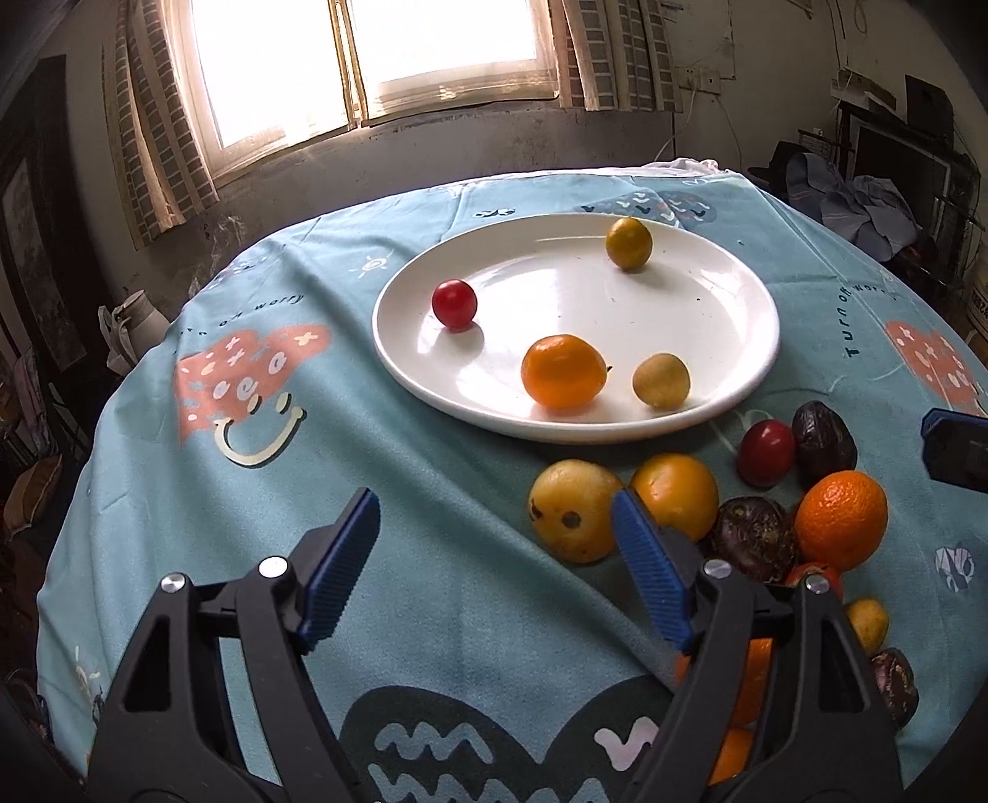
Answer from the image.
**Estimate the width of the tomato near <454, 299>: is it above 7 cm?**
no

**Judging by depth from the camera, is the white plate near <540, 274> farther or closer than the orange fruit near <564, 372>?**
farther

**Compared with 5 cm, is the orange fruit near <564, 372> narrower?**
yes

